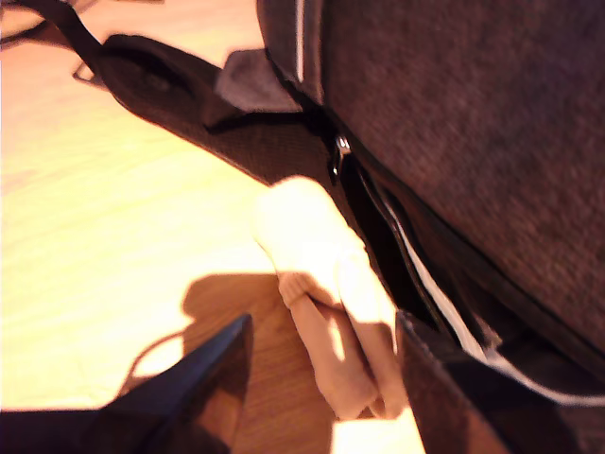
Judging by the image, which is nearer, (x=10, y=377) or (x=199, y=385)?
(x=199, y=385)

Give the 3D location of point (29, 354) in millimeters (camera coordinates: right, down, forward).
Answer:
(-181, 79, 277)

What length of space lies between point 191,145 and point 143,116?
47 mm

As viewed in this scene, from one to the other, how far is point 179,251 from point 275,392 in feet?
0.40

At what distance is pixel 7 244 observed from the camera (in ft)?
1.00

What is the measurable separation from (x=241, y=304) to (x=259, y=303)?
0.01 m

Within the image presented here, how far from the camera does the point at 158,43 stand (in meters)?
0.37

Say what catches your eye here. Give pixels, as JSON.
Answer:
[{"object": "socks", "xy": [320, 284]}]

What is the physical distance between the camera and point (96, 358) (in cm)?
27.9

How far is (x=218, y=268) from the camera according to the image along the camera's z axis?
0.31m

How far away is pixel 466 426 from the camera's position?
85 mm

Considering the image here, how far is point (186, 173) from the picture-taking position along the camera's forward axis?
1.108ft

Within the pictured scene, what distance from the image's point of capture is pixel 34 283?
0.969ft

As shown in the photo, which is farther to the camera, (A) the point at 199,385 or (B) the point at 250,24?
(B) the point at 250,24

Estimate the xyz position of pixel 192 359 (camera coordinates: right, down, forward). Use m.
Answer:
(-0.027, 0.030, 0.100)

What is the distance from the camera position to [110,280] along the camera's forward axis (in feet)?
0.98

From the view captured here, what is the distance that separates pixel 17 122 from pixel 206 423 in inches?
13.83
